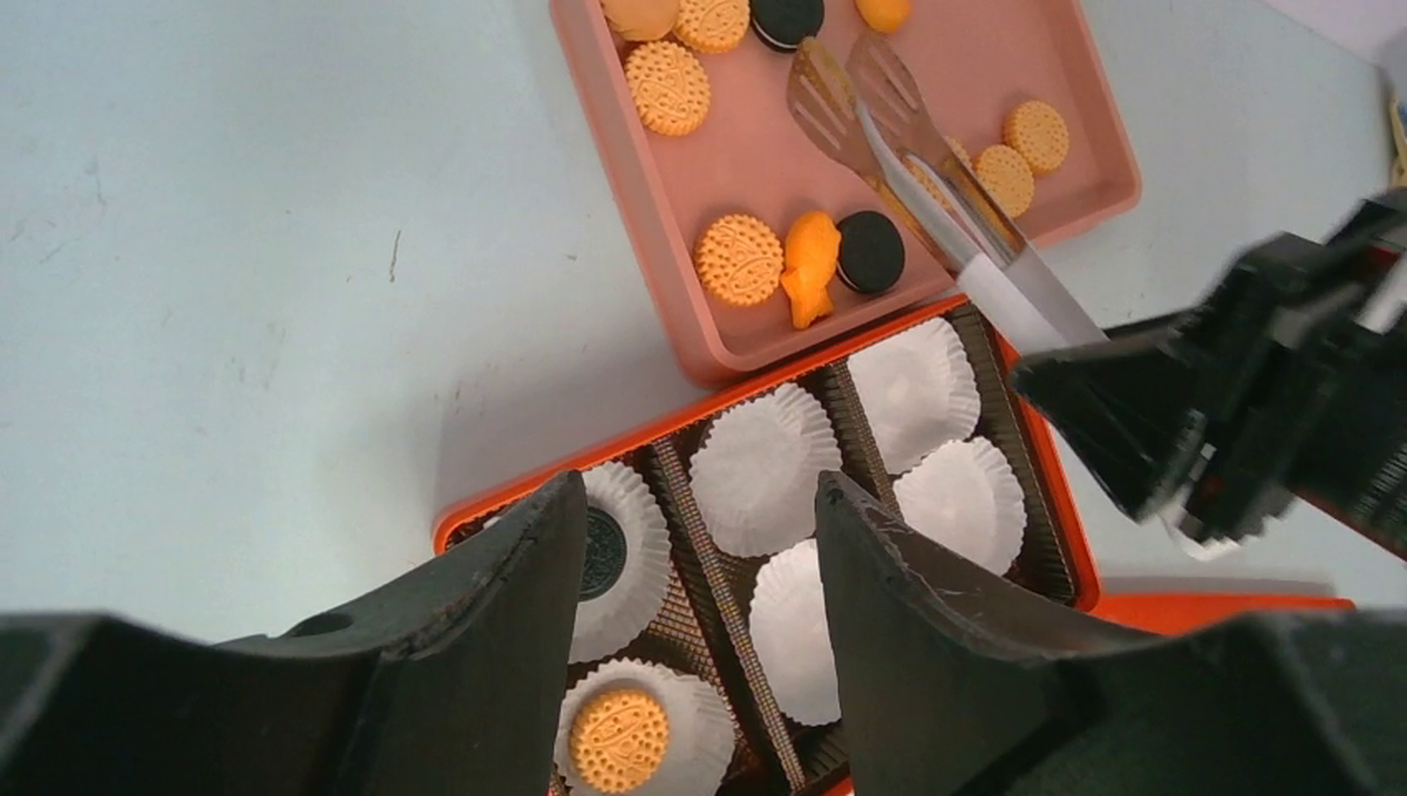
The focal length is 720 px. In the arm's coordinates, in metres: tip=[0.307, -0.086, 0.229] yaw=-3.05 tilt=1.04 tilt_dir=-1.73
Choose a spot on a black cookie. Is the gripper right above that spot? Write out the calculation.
Black cookie: pixel (871, 241)
Spot straight below the gripper: (536, 482)
Error right in the image: about 0.179 m
Error up in the image: about 0.133 m
Image right, in the arm's axes = (cos(yaw), sin(yaw)) = (cos(-3.05), sin(-3.05)) = (-0.996, -0.091)
Image up, in the arm's axes = (-sin(yaw), cos(yaw)) = (0.091, -0.996)
Move = error right * image right + error up * image up = 0.179 * (-0.996, -0.091) + 0.133 * (0.091, -0.996) = (-0.166, -0.149) m
Goal = tip + move = (0.307, -0.086) + (-0.166, -0.149) = (0.141, -0.235) m
Length of the move = sqrt((-0.166)^2 + (-0.149)^2) = 0.223 m
Lined up (within 0.02 m)? 0.223 >= 0.02, so no
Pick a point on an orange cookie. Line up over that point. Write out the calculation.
Orange cookie: pixel (666, 78)
Spot straight below the gripper: (536, 482)
Error right in the image: about 0.056 m
Error up in the image: about 0.205 m
Image right, in the arm's axes = (cos(yaw), sin(yaw)) = (cos(-3.05), sin(-3.05)) = (-0.996, -0.091)
Image up, in the arm's axes = (-sin(yaw), cos(yaw)) = (0.091, -0.996)
Move = error right * image right + error up * image up = 0.056 * (-0.996, -0.091) + 0.205 * (0.091, -0.996) = (-0.037, -0.209) m
Goal = tip + move = (0.307, -0.086) + (-0.037, -0.209) = (0.270, -0.295) m
Length of the move = sqrt((-0.037)^2 + (-0.209)^2) = 0.212 m
Lined up already (within 0.02 m)? 0.212 >= 0.02, so no
